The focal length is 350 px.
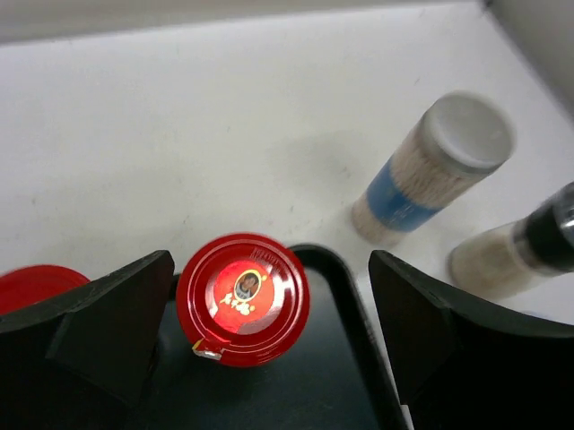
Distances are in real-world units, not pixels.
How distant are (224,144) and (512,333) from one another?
0.332 m

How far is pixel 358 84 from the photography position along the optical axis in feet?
1.394

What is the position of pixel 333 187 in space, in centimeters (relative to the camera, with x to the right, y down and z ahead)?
(5.4, -3.3, 36.1)

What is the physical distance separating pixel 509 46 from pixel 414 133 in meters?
0.411

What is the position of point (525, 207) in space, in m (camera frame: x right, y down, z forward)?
(0.274, -0.014, 0.388)

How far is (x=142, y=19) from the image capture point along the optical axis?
0.416m

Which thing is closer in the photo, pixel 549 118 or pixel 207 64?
pixel 207 64

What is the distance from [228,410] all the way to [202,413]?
2.0cm

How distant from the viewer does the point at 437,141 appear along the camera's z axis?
215 millimetres

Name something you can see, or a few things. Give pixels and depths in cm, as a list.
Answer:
- blue-labelled bottle [435,170]: 22.7 cm
- black tray [336,367]: 29.1 cm
- red-capped jar [243,298]: 17.0 cm

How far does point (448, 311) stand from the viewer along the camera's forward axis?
0.269ft

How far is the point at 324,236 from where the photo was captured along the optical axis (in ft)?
1.109

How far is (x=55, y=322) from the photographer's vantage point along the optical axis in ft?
0.244

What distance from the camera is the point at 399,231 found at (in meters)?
0.304

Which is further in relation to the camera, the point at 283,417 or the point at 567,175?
the point at 567,175

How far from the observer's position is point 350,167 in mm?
374

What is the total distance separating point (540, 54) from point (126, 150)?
590 mm

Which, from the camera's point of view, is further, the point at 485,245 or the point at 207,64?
the point at 207,64
